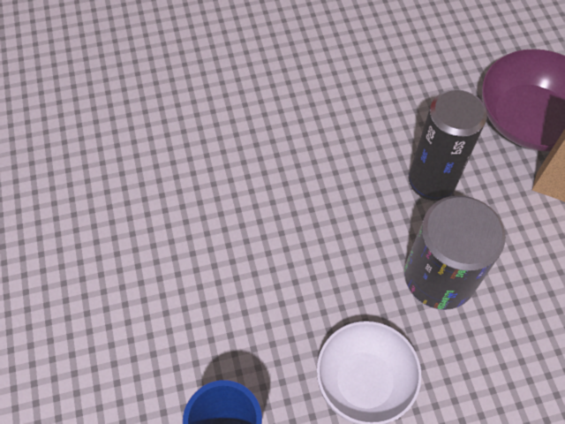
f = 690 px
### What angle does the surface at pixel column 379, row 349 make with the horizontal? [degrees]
Approx. 36 degrees.

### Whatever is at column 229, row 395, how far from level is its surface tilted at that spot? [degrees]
Approx. 85 degrees.

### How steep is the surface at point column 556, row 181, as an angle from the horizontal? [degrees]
Approx. 90 degrees.

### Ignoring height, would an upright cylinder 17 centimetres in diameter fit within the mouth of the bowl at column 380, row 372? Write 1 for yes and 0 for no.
0

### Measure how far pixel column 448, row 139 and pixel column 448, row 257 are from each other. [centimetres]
Approx. 12 centimetres.

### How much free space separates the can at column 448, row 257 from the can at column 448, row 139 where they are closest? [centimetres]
Approx. 5 centimetres.

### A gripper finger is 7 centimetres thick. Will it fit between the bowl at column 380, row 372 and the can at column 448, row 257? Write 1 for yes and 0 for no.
0

